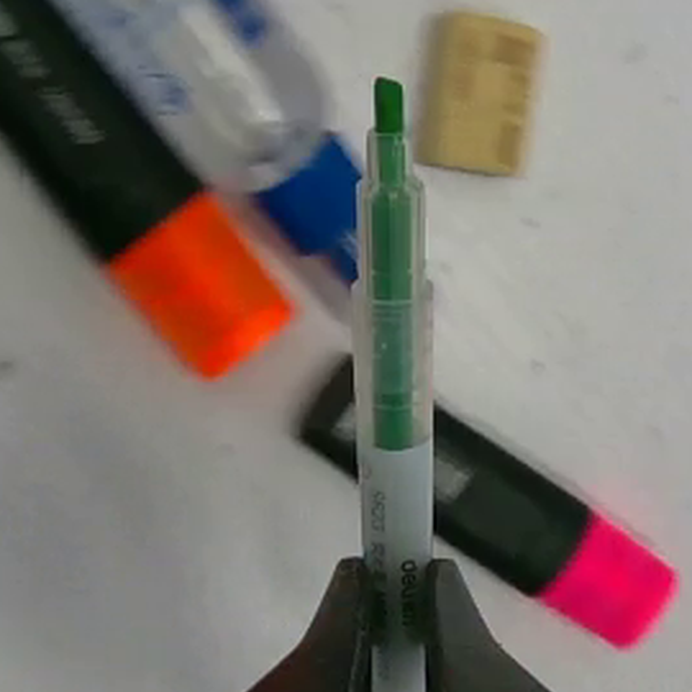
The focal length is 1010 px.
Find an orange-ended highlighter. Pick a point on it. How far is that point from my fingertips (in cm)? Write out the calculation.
Where the fingertips would meet: at (403, 560), depth ≈ 14.9 cm
Orange-ended highlighter: at (162, 231), depth ≈ 20.0 cm
Ahead = object depth − fingertip depth = 20.0 − 14.9 = 5.1 cm
Right of the fingertips ≈ -4.8 cm
Down from the fingertips ≈ -5.9 cm
Straight-line distance = √(ahead² + right² + down²) = √(5.1² + (-4.8)² + (-5.9)²) = 9.2 cm
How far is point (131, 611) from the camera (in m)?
0.233
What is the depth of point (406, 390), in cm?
12.4
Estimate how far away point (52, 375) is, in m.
0.216
